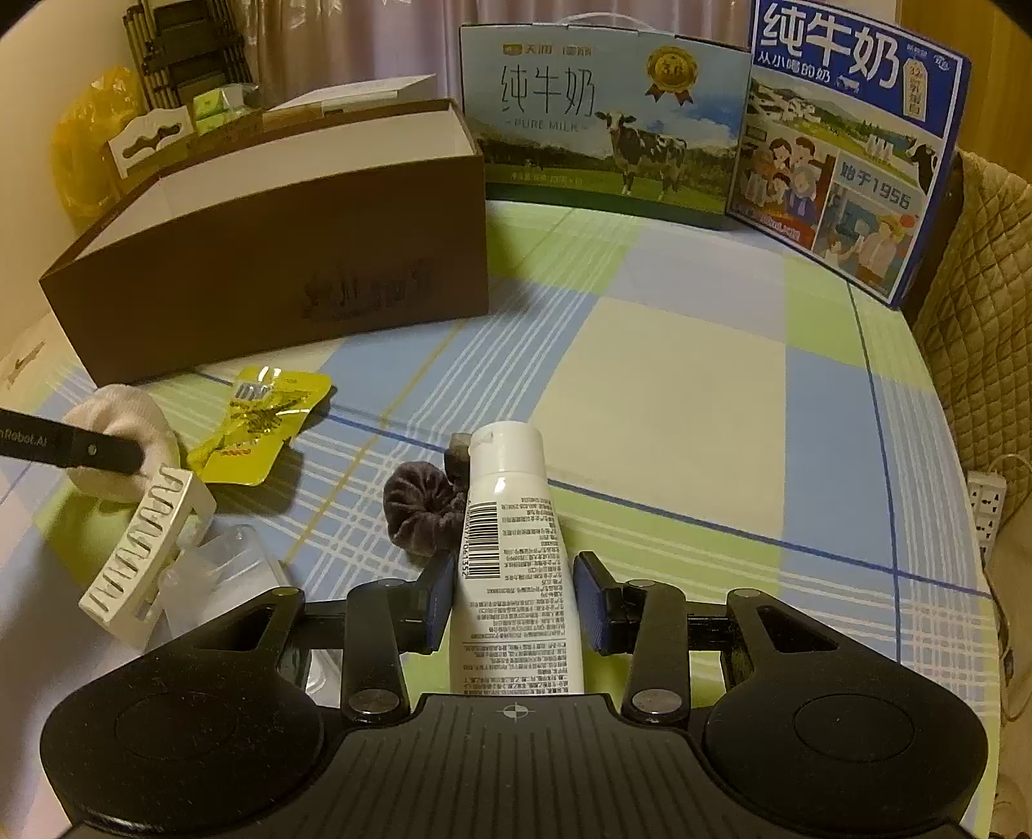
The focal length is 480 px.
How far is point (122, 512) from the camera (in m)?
0.22
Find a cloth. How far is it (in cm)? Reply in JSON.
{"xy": [120, 409], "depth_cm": 20.2}
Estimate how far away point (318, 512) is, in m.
0.23
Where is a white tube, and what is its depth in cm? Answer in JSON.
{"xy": [514, 616], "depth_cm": 12.2}
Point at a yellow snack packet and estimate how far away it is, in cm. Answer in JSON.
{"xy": [270, 403], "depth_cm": 26.6}
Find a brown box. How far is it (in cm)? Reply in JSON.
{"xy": [335, 225], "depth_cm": 25.5}
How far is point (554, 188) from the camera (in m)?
0.45
